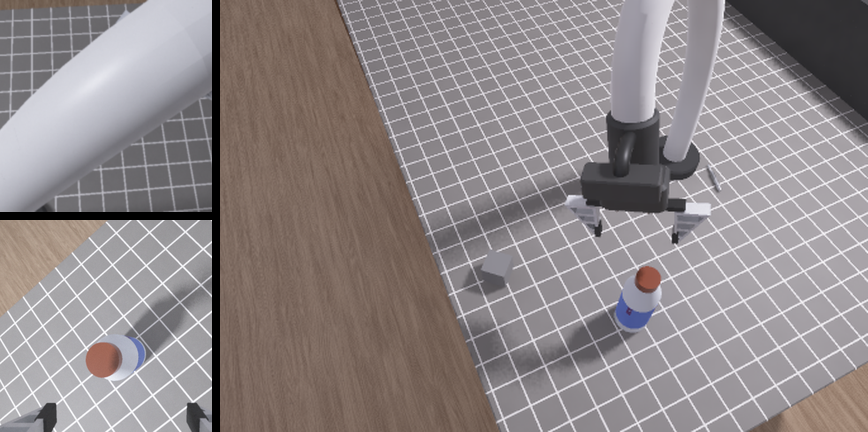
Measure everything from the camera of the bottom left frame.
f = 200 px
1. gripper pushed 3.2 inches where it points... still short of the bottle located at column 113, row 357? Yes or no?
No.
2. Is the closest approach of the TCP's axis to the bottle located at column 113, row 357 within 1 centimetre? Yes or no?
No.
